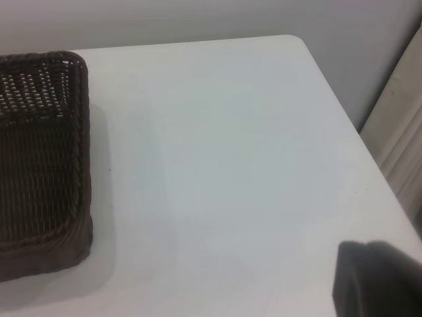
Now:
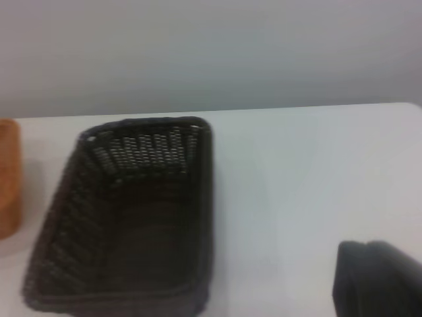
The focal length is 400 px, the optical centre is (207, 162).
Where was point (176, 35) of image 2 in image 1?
out of view
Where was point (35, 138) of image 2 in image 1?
out of view
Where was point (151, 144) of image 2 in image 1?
[15, 86]
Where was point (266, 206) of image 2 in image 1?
[151, 144]
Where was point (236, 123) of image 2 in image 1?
[116, 61]
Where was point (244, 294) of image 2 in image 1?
[131, 233]
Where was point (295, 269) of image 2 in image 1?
[182, 201]
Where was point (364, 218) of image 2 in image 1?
[246, 146]
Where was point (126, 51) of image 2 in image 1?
out of view
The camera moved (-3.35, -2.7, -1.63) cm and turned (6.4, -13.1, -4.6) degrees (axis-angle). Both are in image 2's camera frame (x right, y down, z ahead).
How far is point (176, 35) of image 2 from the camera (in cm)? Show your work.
In image 1: out of view, so can't triangulate
Estimated depth: about 72.5 cm
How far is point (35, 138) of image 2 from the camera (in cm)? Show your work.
In image 1: out of view, so can't triangulate
Estimated depth: about 74.8 cm
